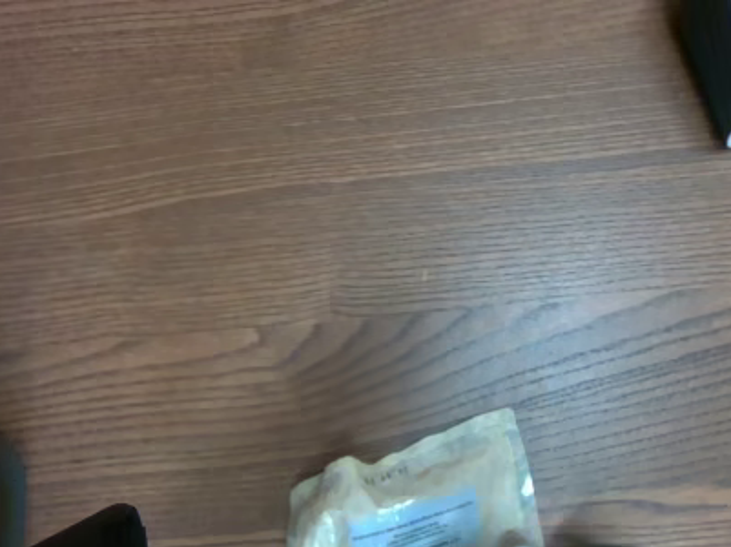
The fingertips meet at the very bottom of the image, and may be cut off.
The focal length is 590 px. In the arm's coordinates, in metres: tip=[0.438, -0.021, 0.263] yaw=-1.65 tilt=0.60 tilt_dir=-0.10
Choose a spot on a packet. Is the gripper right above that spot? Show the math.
Packet: pixel (400, 520)
Going straight down, the gripper lands at: (439, 450)
Error right in the image ≈ -0.022 m
Error up in the image ≈ -0.037 m
Image right, in the arm's axes = (cos(yaw), sin(yaw)) = (cos(-1.65), sin(-1.65)) = (-0.079, -0.997)
Image up, in the arm's axes = (-sin(yaw), cos(yaw)) = (0.997, -0.079)
Move = error right × image right + error up × image up = -0.022 × (-0.079, -0.997) + (-0.037) × (0.997, -0.079) = (-0.035, 0.025) m
New position = tip + move = (0.438, -0.021) + (-0.035, 0.025) = (0.403, 0.004) m
Length of the move = √((-0.035)² + 0.025²) = 0.043 m
Lined up (within 0.02 m)? 0.043 ≥ 0.02, so no
